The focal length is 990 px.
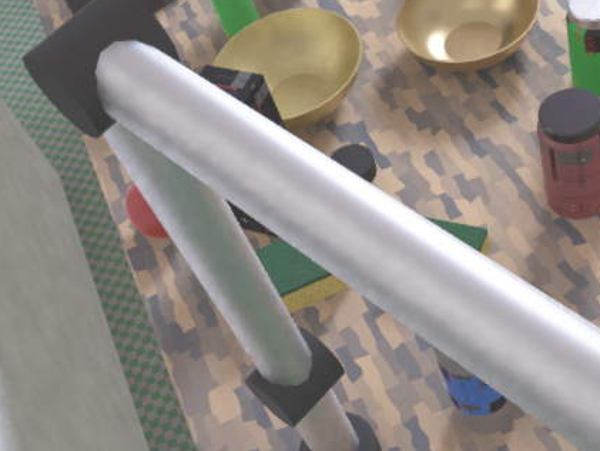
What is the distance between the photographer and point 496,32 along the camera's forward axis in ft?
4.028

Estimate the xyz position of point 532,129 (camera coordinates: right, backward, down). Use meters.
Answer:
(0.266, -1.123, -0.110)

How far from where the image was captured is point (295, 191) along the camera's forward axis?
0.441 meters

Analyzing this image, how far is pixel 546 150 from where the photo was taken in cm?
96.2

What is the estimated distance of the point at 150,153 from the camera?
57.5cm

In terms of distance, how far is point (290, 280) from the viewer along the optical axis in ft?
3.418

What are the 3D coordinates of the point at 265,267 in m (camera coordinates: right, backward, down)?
(-0.036, -1.062, 0.045)

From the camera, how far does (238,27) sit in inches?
52.48

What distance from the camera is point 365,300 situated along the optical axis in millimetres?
1046

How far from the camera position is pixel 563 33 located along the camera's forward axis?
3.936 ft

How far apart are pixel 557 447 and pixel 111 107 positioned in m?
0.562

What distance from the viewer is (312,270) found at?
104.1 centimetres

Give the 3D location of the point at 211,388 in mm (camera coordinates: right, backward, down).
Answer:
(-92, -1034, 170)
